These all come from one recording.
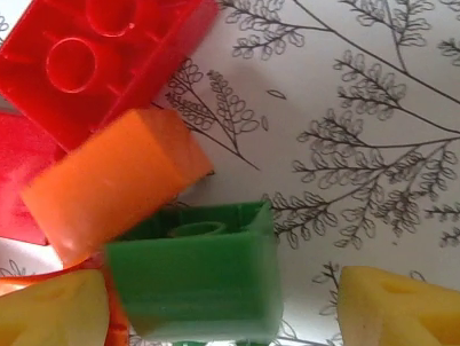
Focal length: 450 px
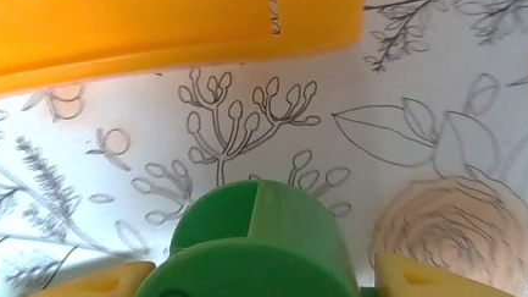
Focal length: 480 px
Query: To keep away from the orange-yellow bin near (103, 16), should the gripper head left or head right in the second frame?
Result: Right
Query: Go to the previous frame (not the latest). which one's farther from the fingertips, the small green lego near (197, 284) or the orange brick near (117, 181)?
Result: The orange brick
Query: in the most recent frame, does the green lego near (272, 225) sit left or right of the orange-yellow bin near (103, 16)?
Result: Right
